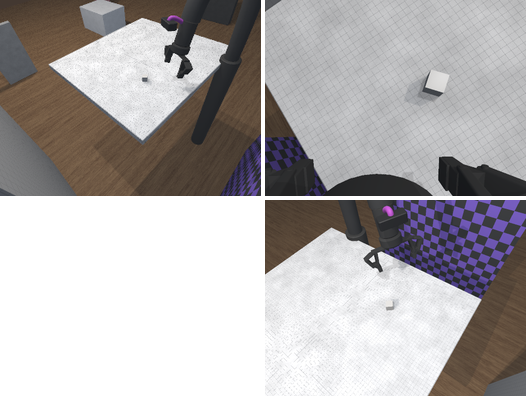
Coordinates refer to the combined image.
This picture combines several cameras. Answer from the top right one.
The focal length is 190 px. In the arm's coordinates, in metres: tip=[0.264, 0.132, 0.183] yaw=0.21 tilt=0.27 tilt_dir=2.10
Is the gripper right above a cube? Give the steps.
Cube: at (435, 82)
Going straight down, the gripper lands at: (381, 157)
Gap right in the picture ≈ 0.068 m
Gap up in the picture ≈ 0.088 m
Picture right, in the arm's axes = (cos(yaw), sin(yaw)) = (cos(0.21), sin(0.21)) = (0.978, 0.208)
Picture up, in the arm's axes = (-sin(yaw), cos(yaw)) = (-0.208, 0.978)
Move = gap right * picture right + gap up * picture up = 0.068 * (0.978, 0.208) + 0.088 * (-0.208, 0.978) = (0.048, 0.100) m
Goal = tip + move = (0.264, 0.132) + (0.048, 0.100) = (0.312, 0.232) m
Length of the move = sqrt(0.048^2 + 0.100^2) = 0.111 m
Lined up (within 0.02 m)? 0.111 >= 0.02, so no
